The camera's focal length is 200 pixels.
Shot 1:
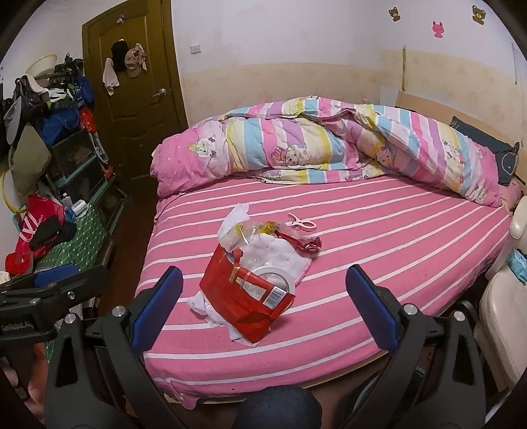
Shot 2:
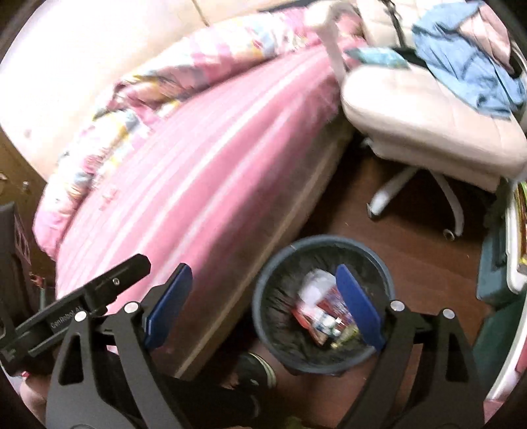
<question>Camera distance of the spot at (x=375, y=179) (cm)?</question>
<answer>Around 75.8 cm.</answer>
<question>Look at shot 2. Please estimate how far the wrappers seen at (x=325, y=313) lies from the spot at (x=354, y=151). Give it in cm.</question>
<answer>Roughly 73.8 cm.</answer>
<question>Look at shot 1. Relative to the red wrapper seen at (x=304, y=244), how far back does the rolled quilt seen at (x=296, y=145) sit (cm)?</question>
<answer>29.7 cm.</answer>
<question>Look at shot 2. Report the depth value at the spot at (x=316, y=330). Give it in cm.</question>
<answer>Looks like 47.7 cm.</answer>
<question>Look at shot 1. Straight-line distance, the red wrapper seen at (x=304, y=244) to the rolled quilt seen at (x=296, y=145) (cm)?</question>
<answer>About 44.2 cm apart.</answer>
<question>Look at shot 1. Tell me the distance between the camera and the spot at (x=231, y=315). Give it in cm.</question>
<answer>I'd say 33.5 cm.</answer>
